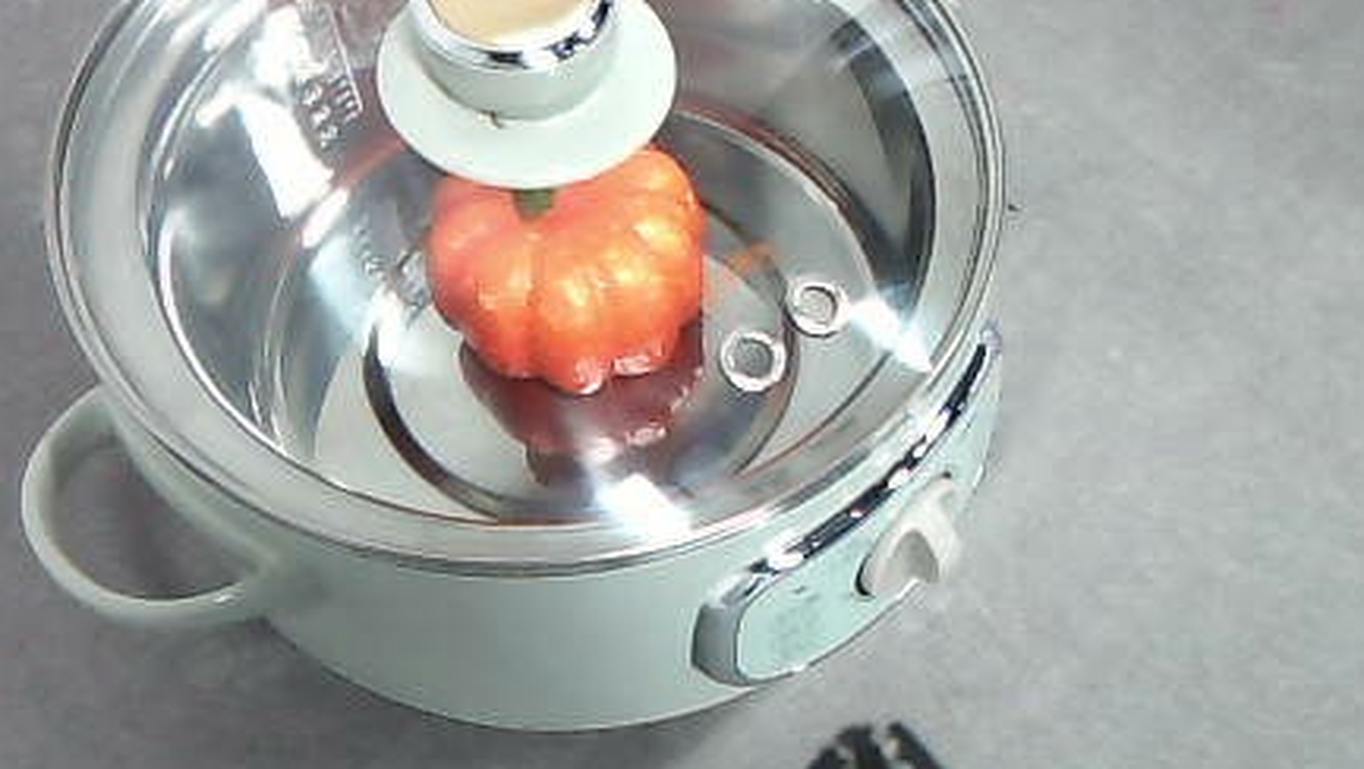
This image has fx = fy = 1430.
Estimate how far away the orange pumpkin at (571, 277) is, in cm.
41.1
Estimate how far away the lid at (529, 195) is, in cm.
36.3
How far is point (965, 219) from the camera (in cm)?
39.2
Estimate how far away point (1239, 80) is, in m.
0.590
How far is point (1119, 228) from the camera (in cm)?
55.1
